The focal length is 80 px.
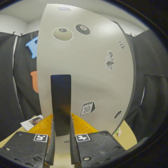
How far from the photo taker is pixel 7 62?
521 millimetres

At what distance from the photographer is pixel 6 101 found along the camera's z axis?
495 mm

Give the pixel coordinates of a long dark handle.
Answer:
[61, 102]

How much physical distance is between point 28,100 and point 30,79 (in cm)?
32.7

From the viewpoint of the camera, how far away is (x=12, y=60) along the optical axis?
0.59 m

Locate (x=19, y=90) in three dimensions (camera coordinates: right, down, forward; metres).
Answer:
(-0.813, 0.105, 0.690)

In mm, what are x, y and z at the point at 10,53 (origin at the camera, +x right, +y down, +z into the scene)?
(-896, -483, 538)

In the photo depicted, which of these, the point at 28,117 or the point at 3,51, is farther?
the point at 28,117

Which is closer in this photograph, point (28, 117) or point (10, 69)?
point (10, 69)

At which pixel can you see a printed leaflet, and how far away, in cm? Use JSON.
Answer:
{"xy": [32, 121], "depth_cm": 49.4}

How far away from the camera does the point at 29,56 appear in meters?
0.69

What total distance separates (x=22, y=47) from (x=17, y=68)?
36.7 cm

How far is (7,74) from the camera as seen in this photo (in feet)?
1.73

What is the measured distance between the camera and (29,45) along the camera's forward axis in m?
0.67

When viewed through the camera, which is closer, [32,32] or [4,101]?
[4,101]

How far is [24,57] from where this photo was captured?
66.9 centimetres

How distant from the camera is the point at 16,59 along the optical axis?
0.64 m

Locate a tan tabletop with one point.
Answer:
(127, 136)

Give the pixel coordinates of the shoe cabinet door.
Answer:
(91,77)

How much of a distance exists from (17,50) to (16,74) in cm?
41.7

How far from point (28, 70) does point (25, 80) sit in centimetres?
16.0
